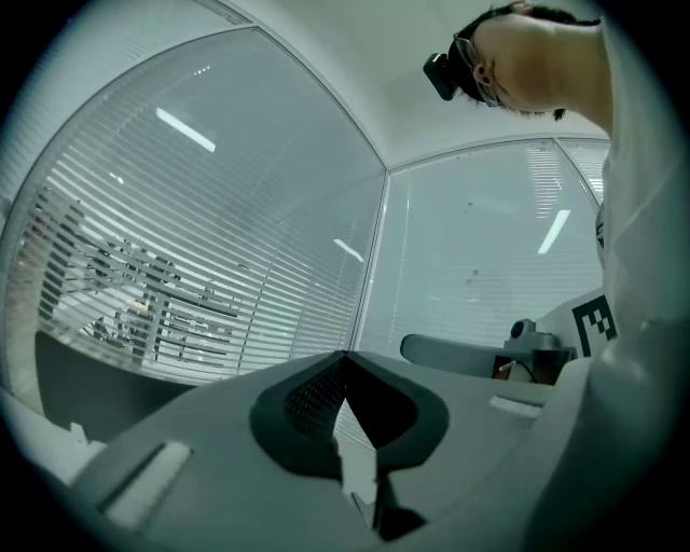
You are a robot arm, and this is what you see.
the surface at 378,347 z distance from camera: 0.649m.
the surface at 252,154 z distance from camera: 0.358m.
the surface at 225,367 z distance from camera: 0.324m.
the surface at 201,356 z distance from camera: 0.283m.
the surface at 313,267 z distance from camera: 0.552m.
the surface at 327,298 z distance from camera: 0.606m.
